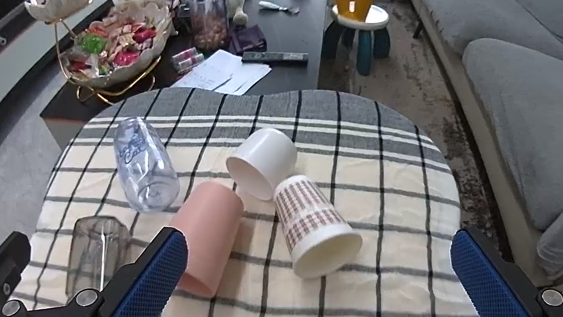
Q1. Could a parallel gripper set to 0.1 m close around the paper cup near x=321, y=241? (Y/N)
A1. Y

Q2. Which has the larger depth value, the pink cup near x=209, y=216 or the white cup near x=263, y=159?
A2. The white cup

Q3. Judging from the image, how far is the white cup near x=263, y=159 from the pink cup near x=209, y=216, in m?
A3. About 0.084 m

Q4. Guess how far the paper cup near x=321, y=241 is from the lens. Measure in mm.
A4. About 268 mm

